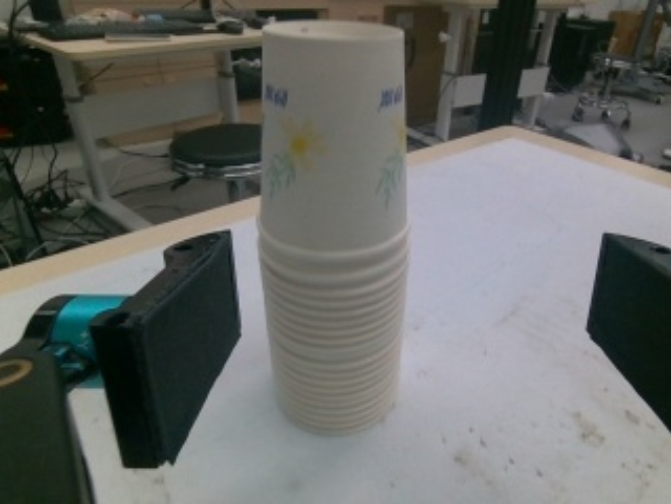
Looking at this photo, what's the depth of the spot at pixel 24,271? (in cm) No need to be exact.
37

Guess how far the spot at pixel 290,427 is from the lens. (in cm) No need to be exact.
25

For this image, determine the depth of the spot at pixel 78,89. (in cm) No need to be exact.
150

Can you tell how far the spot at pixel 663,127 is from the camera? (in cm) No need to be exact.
286

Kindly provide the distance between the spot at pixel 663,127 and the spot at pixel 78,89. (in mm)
3320

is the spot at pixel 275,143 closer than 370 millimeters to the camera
yes

